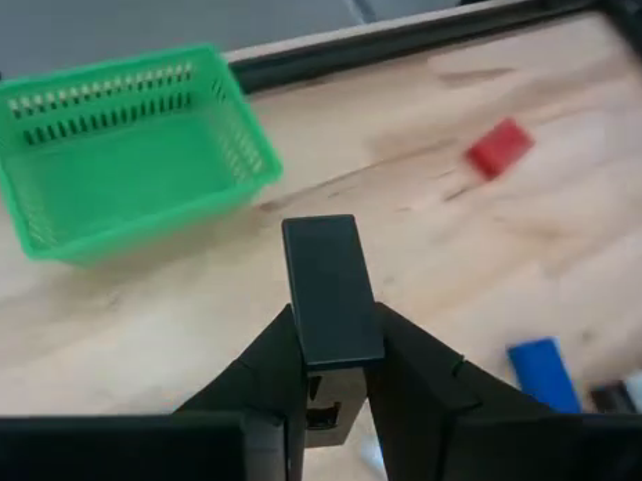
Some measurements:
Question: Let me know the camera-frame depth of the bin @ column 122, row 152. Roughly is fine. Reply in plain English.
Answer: It's 12 inches away.

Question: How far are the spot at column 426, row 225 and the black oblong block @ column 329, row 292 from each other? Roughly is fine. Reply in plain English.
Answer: My estimate is 12 inches.

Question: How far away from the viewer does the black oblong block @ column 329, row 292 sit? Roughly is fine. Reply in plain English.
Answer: Roughly 4 inches from the viewpoint.

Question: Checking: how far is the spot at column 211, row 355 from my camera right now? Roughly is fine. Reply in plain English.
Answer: I'd say 11 inches.

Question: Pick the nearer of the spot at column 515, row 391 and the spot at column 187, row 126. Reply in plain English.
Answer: The spot at column 515, row 391.

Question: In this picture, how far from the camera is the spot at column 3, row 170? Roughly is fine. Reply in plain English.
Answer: Around 9 inches.

